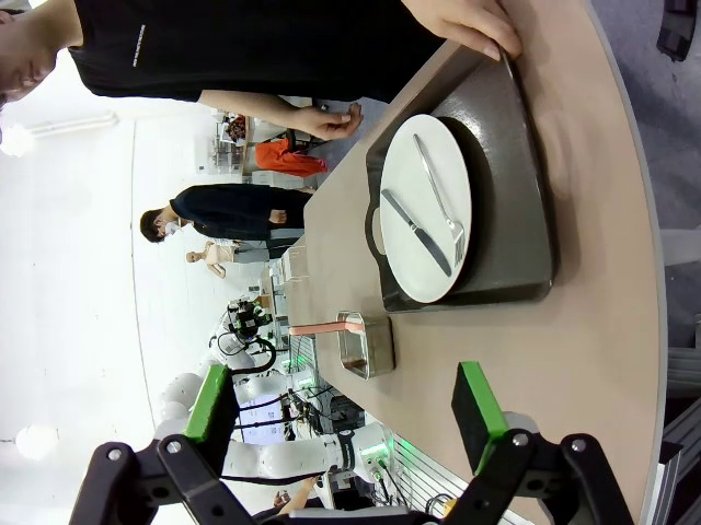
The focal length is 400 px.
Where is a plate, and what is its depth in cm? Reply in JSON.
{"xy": [420, 276], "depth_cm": 55.9}
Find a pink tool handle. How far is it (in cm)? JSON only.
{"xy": [342, 325], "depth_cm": 76.3}
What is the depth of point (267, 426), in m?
3.02
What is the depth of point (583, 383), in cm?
30.8
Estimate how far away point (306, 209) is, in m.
1.32
